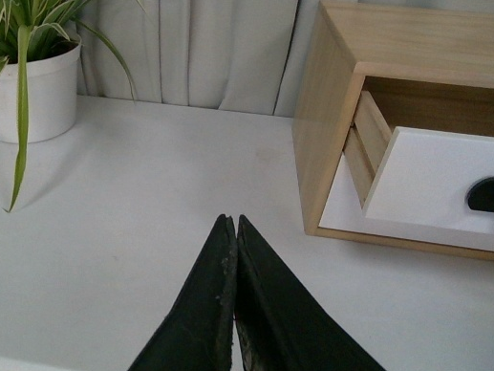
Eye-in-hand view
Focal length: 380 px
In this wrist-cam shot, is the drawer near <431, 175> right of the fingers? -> yep
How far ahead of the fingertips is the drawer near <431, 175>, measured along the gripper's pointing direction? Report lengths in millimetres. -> 147
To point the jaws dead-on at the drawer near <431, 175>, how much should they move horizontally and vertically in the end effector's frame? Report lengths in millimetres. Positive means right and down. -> (160, 75)
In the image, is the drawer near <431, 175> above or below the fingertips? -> above
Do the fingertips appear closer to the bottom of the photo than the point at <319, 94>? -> yep
